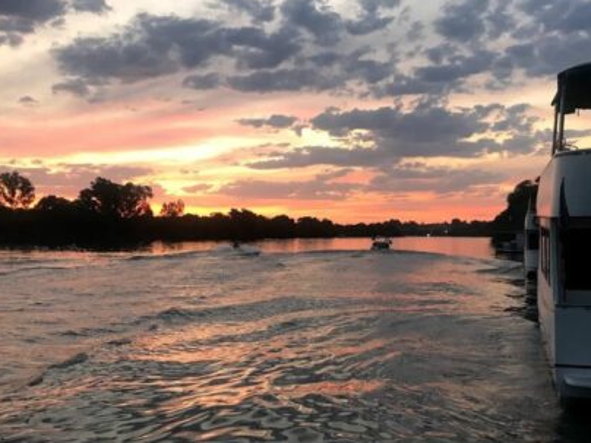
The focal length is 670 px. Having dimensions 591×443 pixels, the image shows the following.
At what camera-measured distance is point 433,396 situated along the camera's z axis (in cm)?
1129

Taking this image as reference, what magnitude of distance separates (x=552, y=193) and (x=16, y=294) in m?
26.3

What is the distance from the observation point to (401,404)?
10.8m

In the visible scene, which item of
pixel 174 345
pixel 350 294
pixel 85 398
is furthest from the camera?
pixel 350 294

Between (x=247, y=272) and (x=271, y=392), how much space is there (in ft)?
117

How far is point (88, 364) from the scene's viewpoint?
1454 centimetres

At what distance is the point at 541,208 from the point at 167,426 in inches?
327

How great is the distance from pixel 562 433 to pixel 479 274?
1564 inches

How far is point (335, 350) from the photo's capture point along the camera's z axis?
1610cm

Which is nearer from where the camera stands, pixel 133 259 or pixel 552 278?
pixel 552 278

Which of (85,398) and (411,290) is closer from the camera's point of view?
(85,398)

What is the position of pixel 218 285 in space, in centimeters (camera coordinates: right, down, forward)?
(-420, 352, 3625)

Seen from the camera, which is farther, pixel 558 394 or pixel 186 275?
pixel 186 275

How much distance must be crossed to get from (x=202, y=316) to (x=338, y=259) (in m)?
45.7

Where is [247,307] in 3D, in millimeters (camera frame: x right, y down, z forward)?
(-1843, 3342, 25701)

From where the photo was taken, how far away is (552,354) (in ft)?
34.4

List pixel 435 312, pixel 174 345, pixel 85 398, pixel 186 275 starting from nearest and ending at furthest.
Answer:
1. pixel 85 398
2. pixel 174 345
3. pixel 435 312
4. pixel 186 275

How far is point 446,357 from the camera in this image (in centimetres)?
1512

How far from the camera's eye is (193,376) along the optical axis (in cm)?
1315

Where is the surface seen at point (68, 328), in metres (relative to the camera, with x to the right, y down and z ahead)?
(-7.03, 3.30, 20.41)

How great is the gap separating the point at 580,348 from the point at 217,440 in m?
5.26

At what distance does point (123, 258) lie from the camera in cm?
6637

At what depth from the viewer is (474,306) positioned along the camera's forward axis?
26190mm
